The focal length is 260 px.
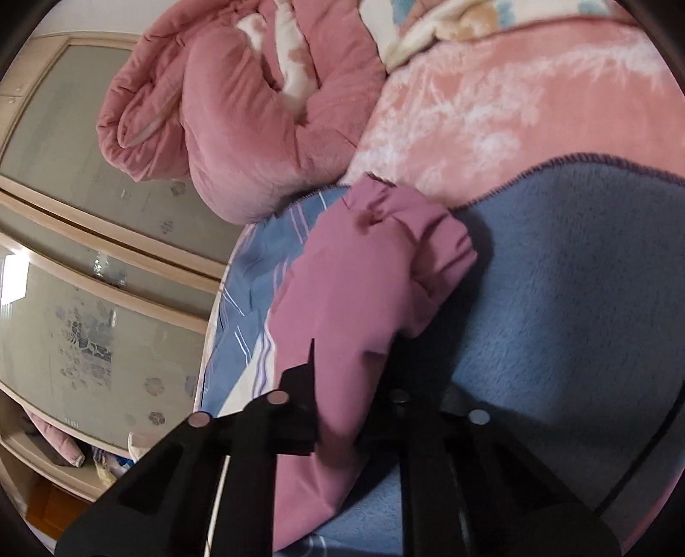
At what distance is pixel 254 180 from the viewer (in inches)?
11.49

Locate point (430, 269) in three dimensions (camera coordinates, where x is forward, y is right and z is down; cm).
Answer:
(8.5, 3.1, -0.3)

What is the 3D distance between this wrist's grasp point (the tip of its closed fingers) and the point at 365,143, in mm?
204

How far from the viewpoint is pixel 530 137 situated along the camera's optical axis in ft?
0.28

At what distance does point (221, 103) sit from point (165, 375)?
1008 millimetres

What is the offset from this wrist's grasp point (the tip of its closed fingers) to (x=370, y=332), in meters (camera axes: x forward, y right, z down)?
(-0.053, 0.008, -0.021)

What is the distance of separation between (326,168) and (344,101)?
9.3cm

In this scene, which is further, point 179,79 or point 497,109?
point 179,79

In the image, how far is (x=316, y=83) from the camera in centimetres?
28.5

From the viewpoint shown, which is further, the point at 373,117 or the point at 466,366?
the point at 373,117

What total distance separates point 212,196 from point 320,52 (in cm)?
28.2

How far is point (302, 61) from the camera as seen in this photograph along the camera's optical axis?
27.7 centimetres

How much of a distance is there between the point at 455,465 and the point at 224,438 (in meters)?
0.07

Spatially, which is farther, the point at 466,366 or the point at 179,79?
the point at 179,79

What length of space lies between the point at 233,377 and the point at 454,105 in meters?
0.44

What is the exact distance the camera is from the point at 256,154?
0.27 meters

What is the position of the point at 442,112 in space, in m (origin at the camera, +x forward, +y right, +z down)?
(0.151, 0.075, -0.121)

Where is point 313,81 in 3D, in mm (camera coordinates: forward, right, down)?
(282, -34, -269)

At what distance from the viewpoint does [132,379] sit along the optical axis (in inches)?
30.45

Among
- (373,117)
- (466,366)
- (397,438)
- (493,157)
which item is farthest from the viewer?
(373,117)

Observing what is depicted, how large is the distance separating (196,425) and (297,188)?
0.882 ft

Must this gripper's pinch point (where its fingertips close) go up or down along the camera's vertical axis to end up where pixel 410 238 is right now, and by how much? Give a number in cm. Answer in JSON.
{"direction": "up", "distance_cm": 5.0}

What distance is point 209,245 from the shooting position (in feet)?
2.92

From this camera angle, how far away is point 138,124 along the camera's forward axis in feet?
1.08

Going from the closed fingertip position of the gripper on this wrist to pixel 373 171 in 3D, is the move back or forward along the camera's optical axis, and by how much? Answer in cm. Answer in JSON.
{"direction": "forward", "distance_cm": 7.8}

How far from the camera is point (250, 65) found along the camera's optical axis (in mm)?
274

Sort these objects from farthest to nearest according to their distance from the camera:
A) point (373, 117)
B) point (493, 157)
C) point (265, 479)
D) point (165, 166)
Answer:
point (165, 166) > point (373, 117) > point (493, 157) > point (265, 479)
